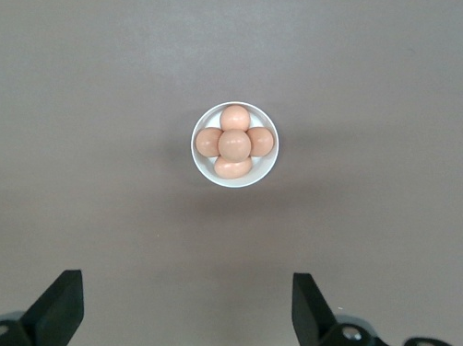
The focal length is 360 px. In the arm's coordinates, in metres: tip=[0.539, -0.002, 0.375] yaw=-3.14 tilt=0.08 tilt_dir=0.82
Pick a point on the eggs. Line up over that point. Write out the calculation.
Eggs: pixel (234, 144)
Going straight down, the gripper lands at: (216, 152)
Error right in the picture ≈ 0.025 m
Error up in the picture ≈ 0.014 m
Picture right, in the arm's axes = (cos(yaw), sin(yaw)) = (cos(-3.14), sin(-3.14)) = (-1.000, -0.002)
Picture up, in the arm's axes = (-sin(yaw), cos(yaw)) = (0.002, -1.000)
Move = error right × picture right + error up × picture up = 0.025 × (-1.000, -0.002) + 0.014 × (0.002, -1.000) = (-0.025, -0.014) m
Goal = tip + move = (0.539, -0.002) + (-0.025, -0.014) = (0.514, -0.016) m
Distance to move = √((-0.025)² + (-0.014)²) = 0.029 m
Lined up already (within 0.02 m)? 0.029 ≥ 0.02, so no
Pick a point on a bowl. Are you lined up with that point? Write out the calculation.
Bowl: pixel (202, 165)
Going straight down, the gripper lands at: (216, 152)
Error right in the picture ≈ -0.020 m
Error up in the picture ≈ -0.020 m
Picture right, in the arm's axes = (cos(yaw), sin(yaw)) = (cos(-3.14), sin(-3.14)) = (-1.000, -0.002)
Picture up, in the arm's axes = (-sin(yaw), cos(yaw)) = (0.002, -1.000)
Move = error right × picture right + error up × picture up = -0.020 × (-1.000, -0.002) + (-0.020) × (0.002, -1.000) = (0.020, 0.020) m
Goal = tip + move = (0.539, -0.002) + (0.020, 0.020) = (0.559, 0.018) m
Distance to move = √(0.020² + 0.020²) = 0.028 m
Lined up (within 0.02 m)? 0.028 ≥ 0.02, so no
